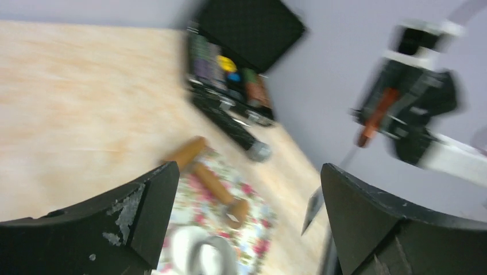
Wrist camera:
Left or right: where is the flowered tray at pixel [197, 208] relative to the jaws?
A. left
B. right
A
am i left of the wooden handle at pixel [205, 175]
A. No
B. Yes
A
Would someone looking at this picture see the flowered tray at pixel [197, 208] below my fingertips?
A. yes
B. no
A
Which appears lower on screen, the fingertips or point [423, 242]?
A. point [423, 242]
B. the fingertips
A
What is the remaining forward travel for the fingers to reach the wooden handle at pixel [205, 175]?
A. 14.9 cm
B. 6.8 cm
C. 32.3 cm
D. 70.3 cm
A
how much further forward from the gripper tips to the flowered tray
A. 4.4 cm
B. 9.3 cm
B
